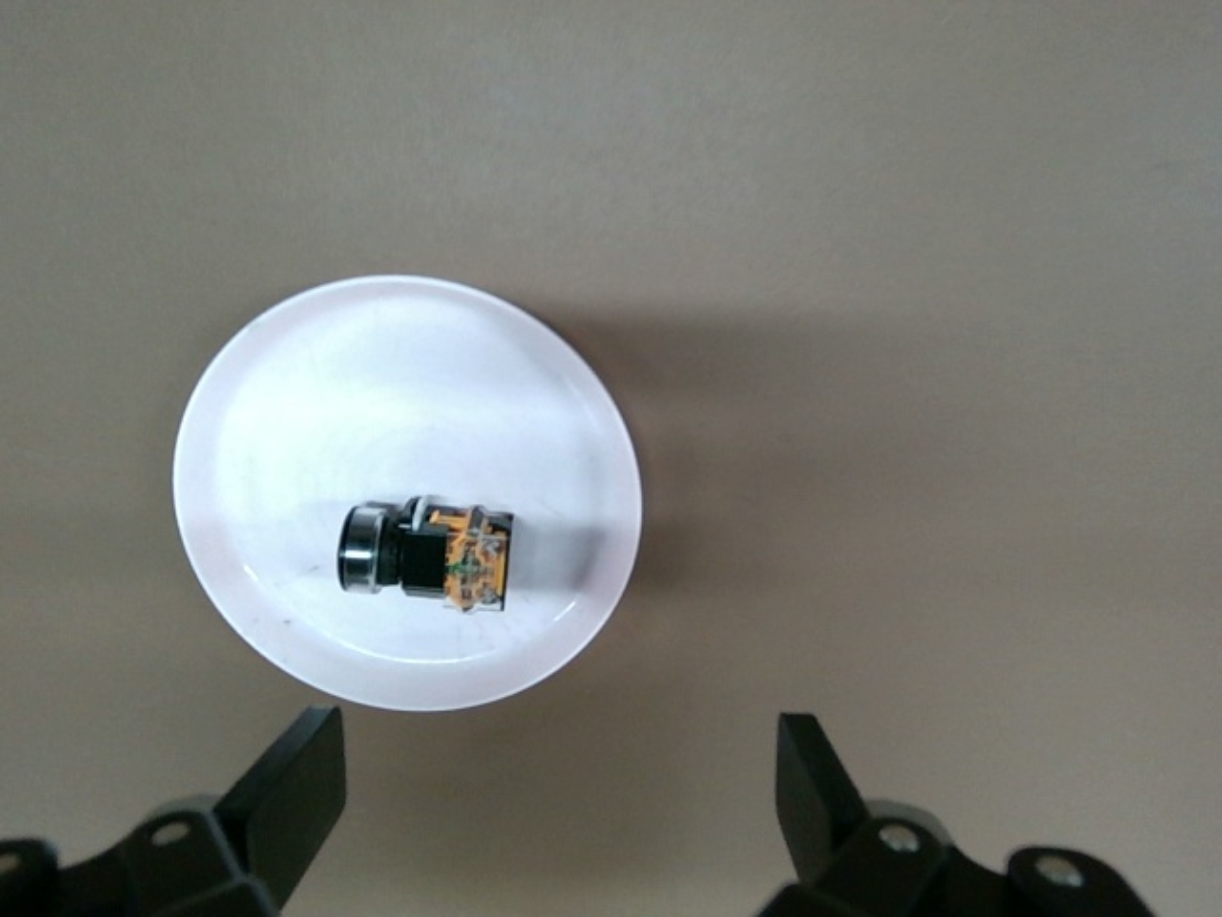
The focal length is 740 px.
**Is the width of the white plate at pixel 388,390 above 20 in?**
Nope.

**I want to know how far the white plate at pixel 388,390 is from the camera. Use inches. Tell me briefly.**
The range from the camera to the white plate at pixel 388,390 is 11.8 in.

